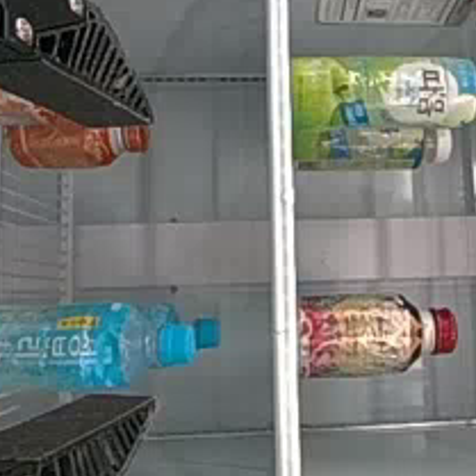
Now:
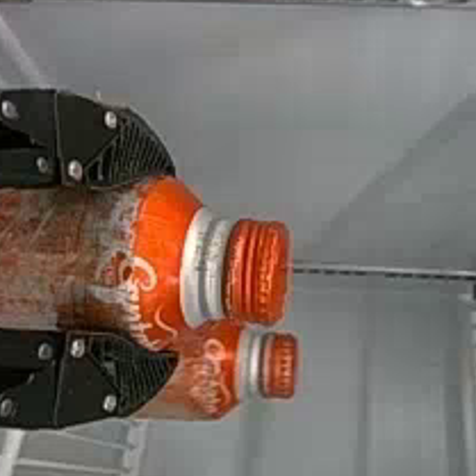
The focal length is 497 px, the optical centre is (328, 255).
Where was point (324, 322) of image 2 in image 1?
[184, 114]
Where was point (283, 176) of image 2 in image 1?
[123, 16]
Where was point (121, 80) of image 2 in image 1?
out of view
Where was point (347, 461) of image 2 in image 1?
[205, 200]
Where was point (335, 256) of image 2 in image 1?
[181, 67]
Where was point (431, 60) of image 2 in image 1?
out of view
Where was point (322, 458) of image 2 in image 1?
[189, 199]
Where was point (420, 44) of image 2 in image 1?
out of view
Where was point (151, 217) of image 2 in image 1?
hidden
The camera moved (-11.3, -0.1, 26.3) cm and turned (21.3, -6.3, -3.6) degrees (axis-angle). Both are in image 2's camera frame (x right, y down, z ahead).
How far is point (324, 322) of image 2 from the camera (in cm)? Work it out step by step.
Match in image 1: (184, 114)
Lens distortion: small
Corrected for the turn = (184, 114) rotated by (-21.3, 6.3, 3.6) degrees = (249, 297)
Shift in x = 249 − 324 = -75 px
Pixels from centre = 249 − 328 = -79 px
Depth = (focal length × move right − pixels from centre × move ahead) ÷ shift = (497 × (-11.3) − (-79) × 26.3) ÷ (-75) = (-5616.1 − (-2077.7)) ÷ (-75) = -3538.4 ÷ (-75) = 47.2 cm
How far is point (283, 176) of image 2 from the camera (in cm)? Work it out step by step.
Match in image 1: (123, 16)
Lens distortion: small
Corrected for the turn = (123, 16) rotated by (-21.3, 6.3, 3.6) degrees = (209, 212)
Shift in x = 209 − 283 = -74 px
Pixels from centre = 209 − 328 = -119 px
Depth = (focal length × move right − pixels from centre × move ahead) ÷ shift = (497 × (-11.3) − (-119) × 26.3) ÷ (-74) = (-5616.1 − (-3129.7)) ÷ (-74) = -2486.4 ÷ (-74) = 33.6 cm
